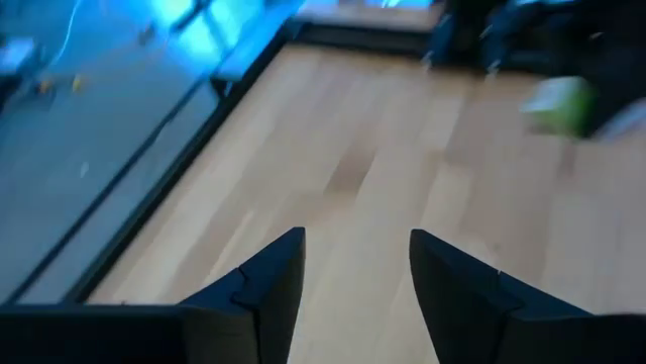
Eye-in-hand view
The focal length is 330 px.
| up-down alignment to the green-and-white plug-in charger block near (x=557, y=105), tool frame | 3.2 centimeters up. |
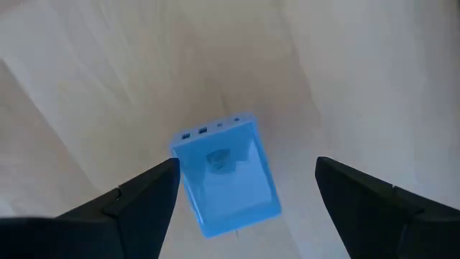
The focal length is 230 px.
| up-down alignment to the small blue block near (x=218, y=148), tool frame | 0.7 centimeters up. |
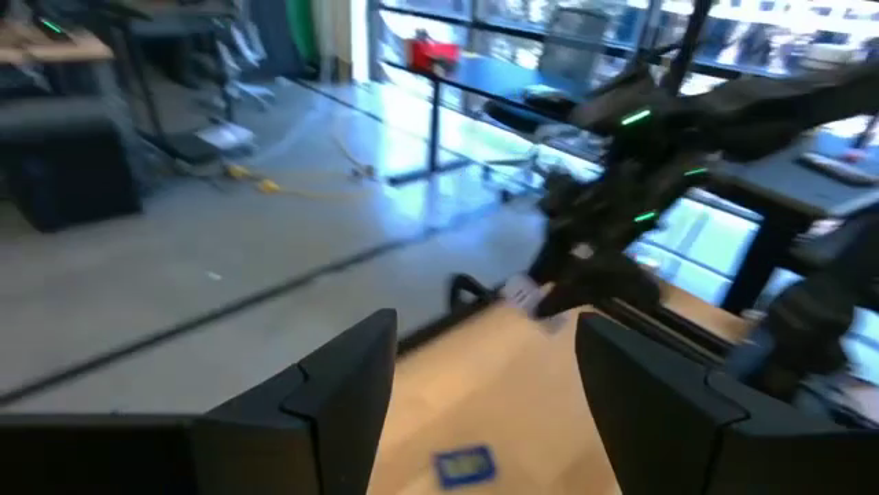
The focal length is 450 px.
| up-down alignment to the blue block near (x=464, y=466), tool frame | 33.3 centimeters down. |
